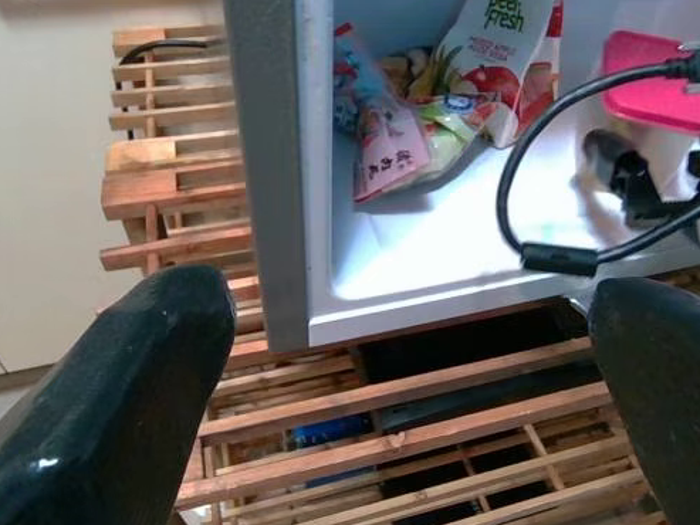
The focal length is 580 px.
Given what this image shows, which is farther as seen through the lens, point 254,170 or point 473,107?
point 473,107

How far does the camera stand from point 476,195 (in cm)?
36.4

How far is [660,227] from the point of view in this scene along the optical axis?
0.828 ft

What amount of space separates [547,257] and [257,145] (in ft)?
0.49

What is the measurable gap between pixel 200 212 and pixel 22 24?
33.4 cm

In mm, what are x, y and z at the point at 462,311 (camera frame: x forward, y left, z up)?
(333, -65, -28)

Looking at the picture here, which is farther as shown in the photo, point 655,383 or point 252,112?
point 252,112

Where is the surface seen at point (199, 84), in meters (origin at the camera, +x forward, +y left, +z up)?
(0.566, 0.149, 0.177)

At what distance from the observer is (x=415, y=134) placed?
1.098 ft

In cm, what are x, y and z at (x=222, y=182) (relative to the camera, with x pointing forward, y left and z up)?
(44.9, 9.9, 6.3)

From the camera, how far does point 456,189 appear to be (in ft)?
1.20

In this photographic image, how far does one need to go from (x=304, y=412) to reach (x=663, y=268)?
0.23m

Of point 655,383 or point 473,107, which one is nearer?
point 655,383

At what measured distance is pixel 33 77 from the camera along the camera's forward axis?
0.62m

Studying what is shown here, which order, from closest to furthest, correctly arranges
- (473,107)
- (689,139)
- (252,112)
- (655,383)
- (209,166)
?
1. (655,383)
2. (252,112)
3. (689,139)
4. (473,107)
5. (209,166)

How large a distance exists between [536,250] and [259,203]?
136mm

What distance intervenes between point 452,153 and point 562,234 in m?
0.08

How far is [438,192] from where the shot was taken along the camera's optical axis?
1.194 ft

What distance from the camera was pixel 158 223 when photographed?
0.42 m

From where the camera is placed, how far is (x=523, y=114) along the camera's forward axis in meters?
0.38

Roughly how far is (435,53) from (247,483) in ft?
0.96

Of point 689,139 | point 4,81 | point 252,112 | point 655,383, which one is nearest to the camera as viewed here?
point 655,383

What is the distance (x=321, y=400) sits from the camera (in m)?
0.31
